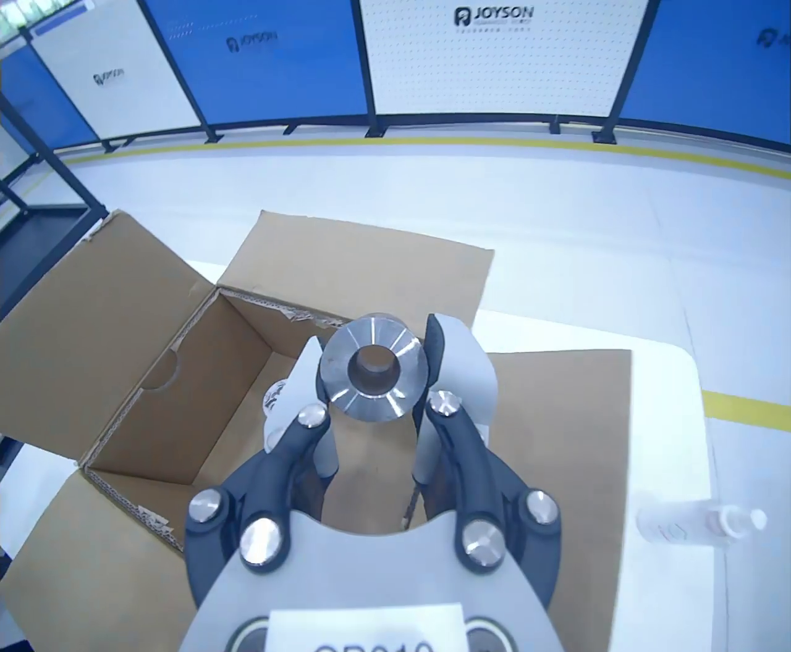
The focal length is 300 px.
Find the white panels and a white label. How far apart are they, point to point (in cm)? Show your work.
White panels: at (502, 55), depth ≈ 159.9 cm
White label: at (366, 627), depth ≈ 5.1 cm
Difference across the image ≈ 173.6 cm
Depth difference = 159.9 - 5.1 = 154.8 cm
Distance = √(difference across the image² + depth difference²) = √(173.6² + 154.8²) = 232.6 cm
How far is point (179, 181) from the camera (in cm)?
217.4
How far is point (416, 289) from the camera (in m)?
0.31
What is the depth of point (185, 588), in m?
0.20
